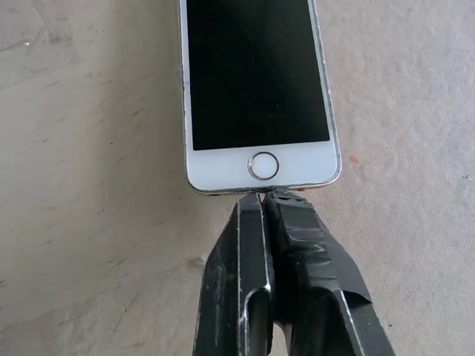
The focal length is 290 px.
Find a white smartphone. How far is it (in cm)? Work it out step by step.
Position in the image: (261, 133)
Endpoints: (183, 97), (329, 90)
Apparent span = √((329 - 183)² + (97 - 90)²) = 146 px
Actual span ≈ 5.6 cm
Distance = focal length × actual span / apparent span = 290 × 5.6 / 146 = 11.1 cm
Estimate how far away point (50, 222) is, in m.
0.115
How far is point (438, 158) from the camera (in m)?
0.124
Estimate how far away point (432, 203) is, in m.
0.120
